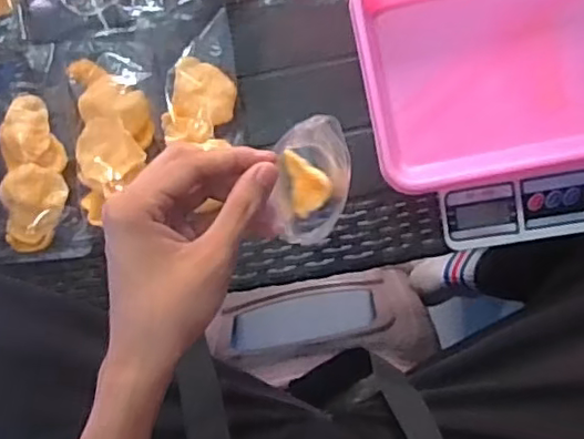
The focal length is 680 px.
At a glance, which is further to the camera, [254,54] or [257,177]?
[254,54]

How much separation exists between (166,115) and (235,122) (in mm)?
64

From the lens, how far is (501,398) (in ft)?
1.780

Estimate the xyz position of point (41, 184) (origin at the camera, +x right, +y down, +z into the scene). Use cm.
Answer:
(-22.7, -3.2, 59.8)

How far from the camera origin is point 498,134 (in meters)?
0.584

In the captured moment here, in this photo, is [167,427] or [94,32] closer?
[167,427]

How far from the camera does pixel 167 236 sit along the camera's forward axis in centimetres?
36.4

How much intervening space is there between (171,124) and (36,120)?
5.07 inches

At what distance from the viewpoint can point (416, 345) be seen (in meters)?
0.682

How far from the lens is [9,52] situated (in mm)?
612

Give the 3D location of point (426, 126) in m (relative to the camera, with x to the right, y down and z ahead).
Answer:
(0.113, -0.079, 0.585)

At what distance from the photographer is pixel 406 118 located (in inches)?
23.01

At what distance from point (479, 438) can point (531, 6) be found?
35.2 cm

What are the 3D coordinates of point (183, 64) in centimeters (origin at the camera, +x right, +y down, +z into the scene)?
(-9.9, -14.0, 60.8)

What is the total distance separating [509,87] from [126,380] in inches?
15.96

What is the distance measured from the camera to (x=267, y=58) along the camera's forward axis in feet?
2.050

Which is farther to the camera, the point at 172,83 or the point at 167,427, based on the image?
the point at 172,83

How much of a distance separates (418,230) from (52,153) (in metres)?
0.342

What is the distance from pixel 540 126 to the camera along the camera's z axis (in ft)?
1.902

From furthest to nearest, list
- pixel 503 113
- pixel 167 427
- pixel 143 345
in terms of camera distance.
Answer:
pixel 503 113, pixel 167 427, pixel 143 345

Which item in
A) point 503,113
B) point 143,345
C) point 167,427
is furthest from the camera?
point 503,113

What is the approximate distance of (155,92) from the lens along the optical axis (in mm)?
613

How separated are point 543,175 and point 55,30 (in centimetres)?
45.2
